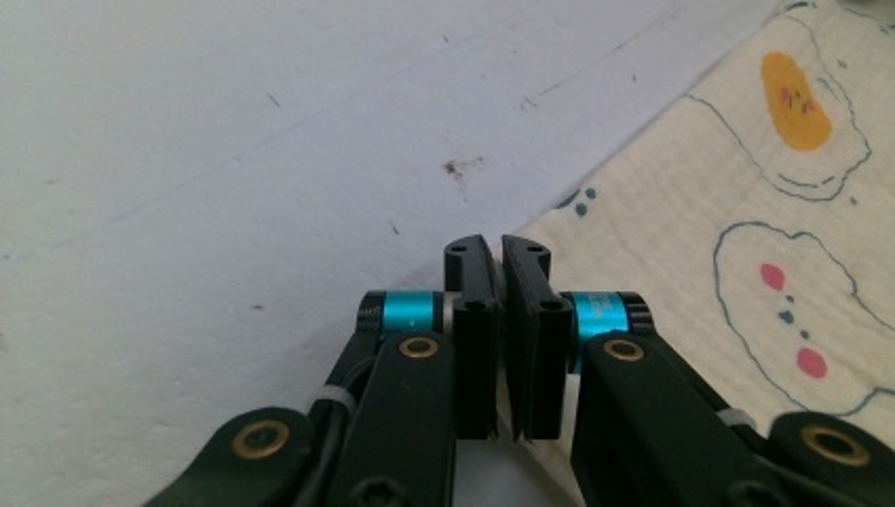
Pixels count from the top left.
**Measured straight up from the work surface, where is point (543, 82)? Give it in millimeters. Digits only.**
0

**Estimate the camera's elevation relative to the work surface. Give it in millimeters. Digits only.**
104

